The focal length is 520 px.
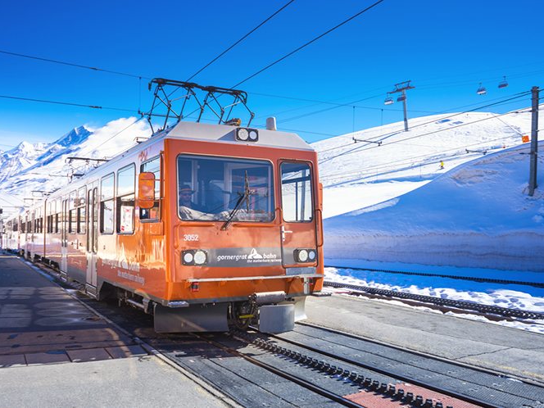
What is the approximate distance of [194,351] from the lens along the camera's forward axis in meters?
7.32

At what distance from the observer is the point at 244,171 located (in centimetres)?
773

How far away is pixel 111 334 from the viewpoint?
833cm

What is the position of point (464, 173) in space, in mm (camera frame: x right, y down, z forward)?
(10881, -1741, 29800)

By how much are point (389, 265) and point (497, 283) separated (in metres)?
8.40

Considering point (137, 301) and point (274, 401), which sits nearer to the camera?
point (274, 401)

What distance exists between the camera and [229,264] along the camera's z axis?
7.33 m

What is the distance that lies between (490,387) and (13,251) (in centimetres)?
3779

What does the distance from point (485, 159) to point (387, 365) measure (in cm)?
2561

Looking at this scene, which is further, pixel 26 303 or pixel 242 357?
pixel 26 303

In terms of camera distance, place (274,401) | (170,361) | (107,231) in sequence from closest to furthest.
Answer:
(274,401), (170,361), (107,231)

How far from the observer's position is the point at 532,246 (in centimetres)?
1989

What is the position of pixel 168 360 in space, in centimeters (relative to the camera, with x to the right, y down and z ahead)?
(-132, 201, 666)

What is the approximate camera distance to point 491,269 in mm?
20669

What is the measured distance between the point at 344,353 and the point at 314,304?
4717 mm

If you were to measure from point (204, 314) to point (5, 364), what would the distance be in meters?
2.60

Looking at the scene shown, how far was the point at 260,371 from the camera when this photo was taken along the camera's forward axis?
20.5 feet

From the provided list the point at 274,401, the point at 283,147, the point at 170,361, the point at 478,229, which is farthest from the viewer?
the point at 478,229

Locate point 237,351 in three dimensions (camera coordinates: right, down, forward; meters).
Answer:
(-0.49, 2.05, 7.28)

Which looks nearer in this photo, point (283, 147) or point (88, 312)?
point (283, 147)

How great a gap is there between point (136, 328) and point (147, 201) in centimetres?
291

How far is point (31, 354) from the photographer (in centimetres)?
695

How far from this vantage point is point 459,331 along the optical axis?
8.86m
